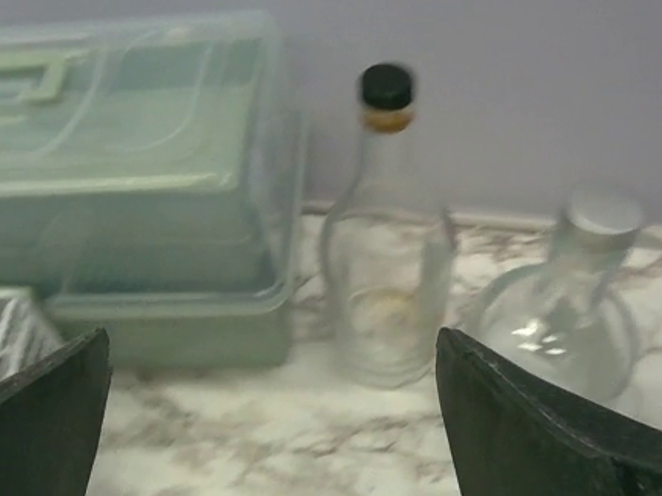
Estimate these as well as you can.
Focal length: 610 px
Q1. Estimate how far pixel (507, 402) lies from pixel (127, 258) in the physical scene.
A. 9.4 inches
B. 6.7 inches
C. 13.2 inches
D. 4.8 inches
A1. C

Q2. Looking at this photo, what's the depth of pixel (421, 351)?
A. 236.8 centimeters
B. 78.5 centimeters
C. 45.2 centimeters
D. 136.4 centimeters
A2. C

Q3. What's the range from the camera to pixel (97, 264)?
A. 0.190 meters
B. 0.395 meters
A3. B

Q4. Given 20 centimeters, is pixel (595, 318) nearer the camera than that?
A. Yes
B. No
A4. B

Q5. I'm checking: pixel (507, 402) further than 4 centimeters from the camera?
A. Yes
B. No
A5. A

